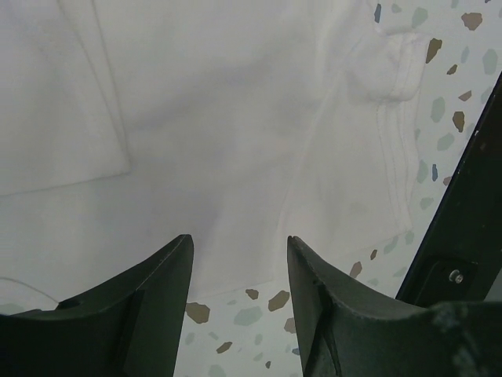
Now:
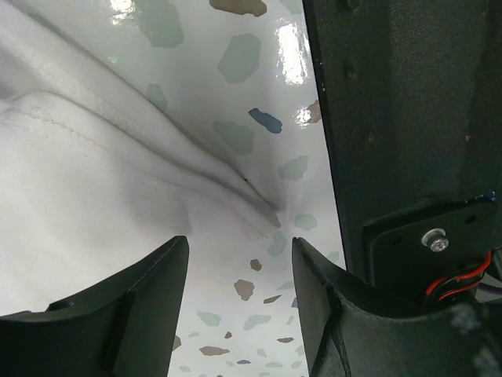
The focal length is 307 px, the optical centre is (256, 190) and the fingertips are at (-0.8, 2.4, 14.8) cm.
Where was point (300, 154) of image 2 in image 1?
[432, 196]
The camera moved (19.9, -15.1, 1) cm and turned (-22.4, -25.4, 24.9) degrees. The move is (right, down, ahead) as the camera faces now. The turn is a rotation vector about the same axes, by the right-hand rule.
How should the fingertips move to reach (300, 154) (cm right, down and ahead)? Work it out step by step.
Match in image 1: (432, 196)
Lens distortion: small
Without the rotation = (432, 196) rotated by (22.4, 25.4, -24.9) degrees = (695, -146)
Disparity in x = 695 - 300 = 395 px
Pixels from centre = 695 - 256 = 439 px
Depth = (focal length * move right - pixels from centre * move ahead) / disparity = (307 * 19.9 - 439 * 1) / 395 = (6109.3 - 439) / 395 = 5670.3 / 395 = 14.4 cm
Right of the camera = (x - centre x) * depth / focal length = (300 - 256) * 14.4 / 307 = 2.1 cm
Down from the camera = (y - centre y) * depth / focal length = (154 - 190) * 14.4 / 307 = -1.7 cm
From the fingertips = (right, down, depth) - fingertips = (2.1, -1.7, 14.4) - (-0.8, 2.4, 14.8) = (2.9, -4.1, -0.4) cm
Between the fingers? no
